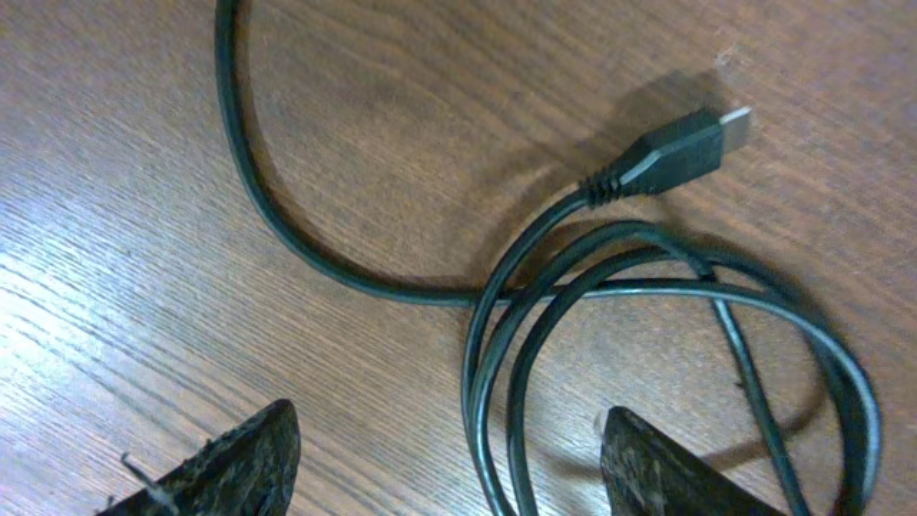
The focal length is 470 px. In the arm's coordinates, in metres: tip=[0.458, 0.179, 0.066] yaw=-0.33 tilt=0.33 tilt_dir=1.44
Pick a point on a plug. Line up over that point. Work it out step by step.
Plug: at (677, 152)
Spot straight below the gripper: (468, 337)
Error right in the image ~ 0.062 m
Error up in the image ~ 0.062 m
Image right, in the arm's axes = (cos(yaw), sin(yaw)) = (cos(-0.33), sin(-0.33)) = (0.946, -0.324)
Image up, in the arm's axes = (-sin(yaw), cos(yaw)) = (0.324, 0.946)
Move = error right * image right + error up * image up = 0.062 * (0.946, -0.324) + 0.062 * (0.324, 0.946) = (0.079, 0.039) m
Target = tip + move = (0.458, 0.179) + (0.079, 0.039) = (0.537, 0.218) m
Length of the move = sqrt(0.079**2 + 0.039**2) = 0.088 m
Lined up before moving (within 0.02 m)? 0.088 >= 0.02, so no
